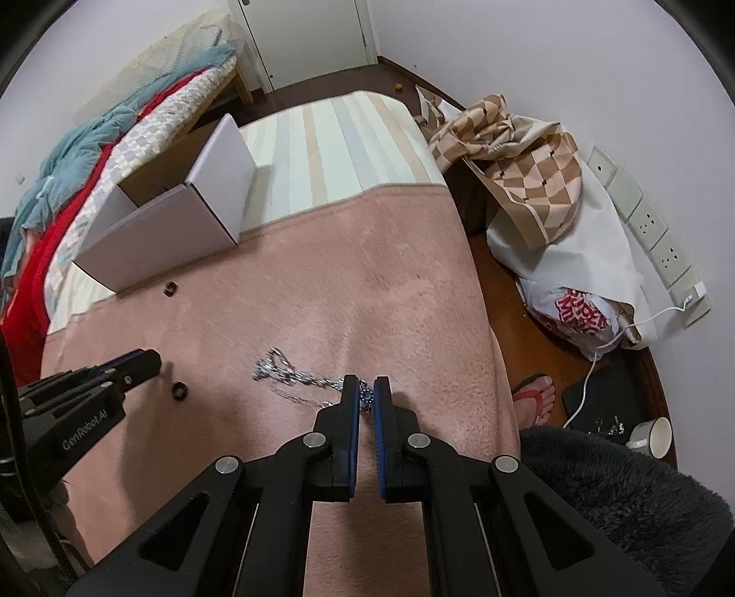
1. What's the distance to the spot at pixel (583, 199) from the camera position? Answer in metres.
The spot at pixel (583, 199) is at a depth of 0.447 m.
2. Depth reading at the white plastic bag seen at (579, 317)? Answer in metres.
The distance between the lens and the white plastic bag seen at (579, 317) is 0.391 m.
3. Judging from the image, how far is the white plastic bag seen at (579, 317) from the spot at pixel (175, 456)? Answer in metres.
The direct distance between the white plastic bag seen at (579, 317) and the spot at pixel (175, 456) works out to 0.564 m.
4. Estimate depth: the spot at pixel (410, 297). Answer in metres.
The z-distance from the camera to the spot at pixel (410, 297) is 0.159 m.
